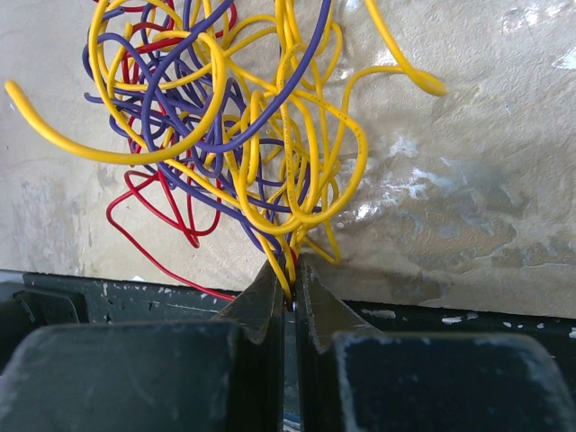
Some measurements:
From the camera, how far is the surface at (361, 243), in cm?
13.4 centimeters.
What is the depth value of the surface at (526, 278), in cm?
10.5 centimeters.
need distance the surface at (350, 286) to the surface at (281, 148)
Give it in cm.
6.3 centimeters.
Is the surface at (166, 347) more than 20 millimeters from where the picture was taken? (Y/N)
Y.
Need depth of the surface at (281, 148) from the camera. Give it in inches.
5.7 inches.
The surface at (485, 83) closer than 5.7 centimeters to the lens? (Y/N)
N.
